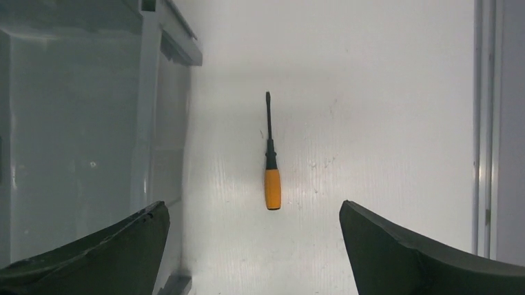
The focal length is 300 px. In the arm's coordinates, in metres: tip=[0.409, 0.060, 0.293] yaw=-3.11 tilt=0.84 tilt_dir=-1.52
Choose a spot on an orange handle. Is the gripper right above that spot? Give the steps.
Orange handle: at (272, 174)
Going straight down, the gripper lands at: (260, 172)
Error right in the picture ≈ 0.015 m
Error up in the picture ≈ -0.001 m
Picture right, in the arm's axes = (cos(yaw), sin(yaw)) = (cos(-3.11), sin(-3.11)) = (-1.000, -0.032)
Picture up, in the arm's axes = (-sin(yaw), cos(yaw)) = (0.032, -1.000)
Move = error right * picture right + error up * picture up = 0.015 * (-1.000, -0.032) + (-0.001) * (0.032, -1.000) = (-0.015, 0.001) m
Goal = tip + move = (0.409, 0.060) + (-0.015, 0.001) = (0.394, 0.061) m
Distance to move = sqrt((-0.015)^2 + 0.001^2) = 0.015 m
Lined up (within 0.02 m)? 0.015 < 0.02, so yes
